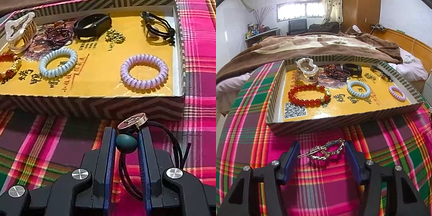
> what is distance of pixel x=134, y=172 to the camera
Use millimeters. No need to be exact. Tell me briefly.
The camera is separated from pixel x=134, y=172 by 161 millimetres.
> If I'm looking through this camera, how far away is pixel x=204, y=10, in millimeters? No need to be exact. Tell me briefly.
The z-distance from the camera to pixel x=204, y=10 is 309 millimetres.
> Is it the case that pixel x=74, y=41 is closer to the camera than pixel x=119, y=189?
Nope
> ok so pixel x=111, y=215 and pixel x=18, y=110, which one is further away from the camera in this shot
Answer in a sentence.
Comparing pixel x=111, y=215 with pixel x=18, y=110, the object at greater depth is pixel x=18, y=110.
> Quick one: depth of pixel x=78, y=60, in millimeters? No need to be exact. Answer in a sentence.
The distance between the camera and pixel x=78, y=60 comes out to 269 millimetres.
